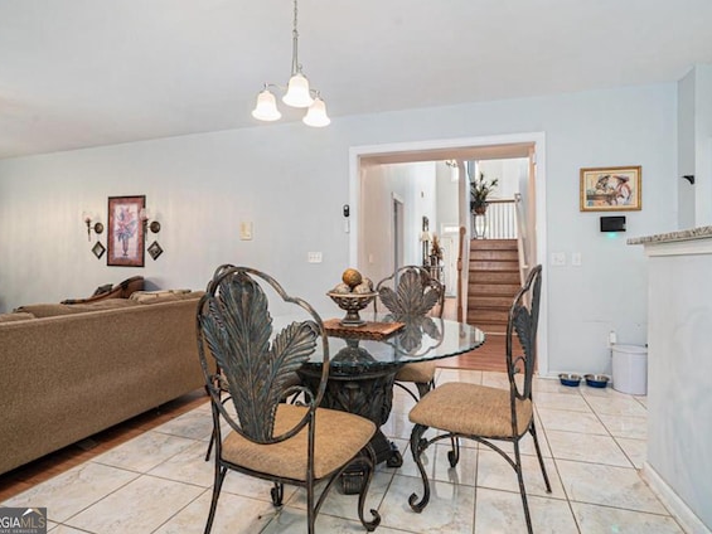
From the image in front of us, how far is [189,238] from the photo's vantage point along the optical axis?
4.86 metres

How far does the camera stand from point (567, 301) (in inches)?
136

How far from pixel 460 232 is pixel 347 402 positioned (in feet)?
16.1

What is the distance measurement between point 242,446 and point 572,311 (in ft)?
10.2

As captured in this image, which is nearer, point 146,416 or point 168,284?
point 146,416

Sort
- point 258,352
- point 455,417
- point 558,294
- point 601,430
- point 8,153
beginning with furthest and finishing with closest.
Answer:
point 8,153, point 558,294, point 601,430, point 455,417, point 258,352

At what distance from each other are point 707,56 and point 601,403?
2.64 m

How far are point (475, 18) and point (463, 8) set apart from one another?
0.46 ft

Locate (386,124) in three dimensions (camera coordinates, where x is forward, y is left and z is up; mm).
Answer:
(3941, -306, 1427)

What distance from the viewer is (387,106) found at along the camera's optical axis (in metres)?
3.77

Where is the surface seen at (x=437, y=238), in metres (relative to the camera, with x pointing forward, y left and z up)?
(10.83, -2.27, 0.78)

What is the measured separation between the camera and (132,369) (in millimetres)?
2533

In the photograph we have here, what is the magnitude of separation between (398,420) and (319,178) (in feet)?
8.55

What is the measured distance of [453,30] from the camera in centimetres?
250

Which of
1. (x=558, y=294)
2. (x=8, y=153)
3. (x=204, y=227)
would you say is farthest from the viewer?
(x=8, y=153)

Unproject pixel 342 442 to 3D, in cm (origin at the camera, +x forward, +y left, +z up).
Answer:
(135, 5, -60)

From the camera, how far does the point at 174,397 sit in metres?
2.84

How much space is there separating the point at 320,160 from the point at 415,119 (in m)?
1.06

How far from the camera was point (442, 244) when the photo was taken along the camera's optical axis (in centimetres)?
1160

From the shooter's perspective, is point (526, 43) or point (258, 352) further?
point (526, 43)

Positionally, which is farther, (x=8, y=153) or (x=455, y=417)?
(x=8, y=153)

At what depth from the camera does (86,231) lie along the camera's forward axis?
18.1 ft

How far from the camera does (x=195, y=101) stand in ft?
12.3
